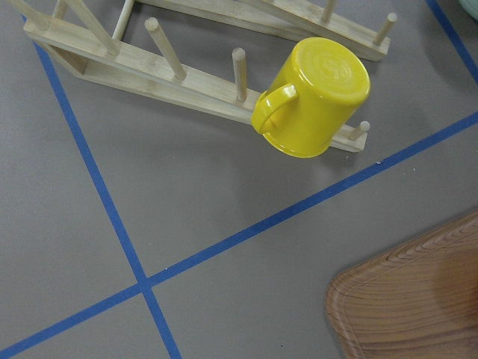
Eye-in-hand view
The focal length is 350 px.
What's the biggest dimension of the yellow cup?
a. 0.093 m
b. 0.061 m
a.
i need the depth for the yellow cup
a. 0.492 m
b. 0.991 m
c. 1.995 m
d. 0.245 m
d.
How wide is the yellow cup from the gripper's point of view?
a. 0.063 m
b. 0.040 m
a.
